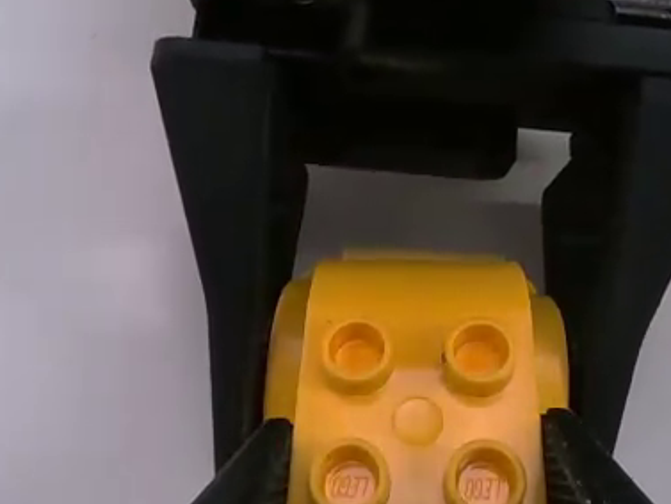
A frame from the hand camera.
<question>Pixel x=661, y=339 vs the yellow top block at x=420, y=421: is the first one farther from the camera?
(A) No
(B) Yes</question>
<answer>(B)</answer>
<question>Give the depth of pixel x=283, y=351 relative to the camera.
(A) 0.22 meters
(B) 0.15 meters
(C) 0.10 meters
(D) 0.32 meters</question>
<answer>(C)</answer>
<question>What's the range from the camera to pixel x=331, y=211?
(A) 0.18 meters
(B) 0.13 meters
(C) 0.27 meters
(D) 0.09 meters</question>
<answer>(A)</answer>
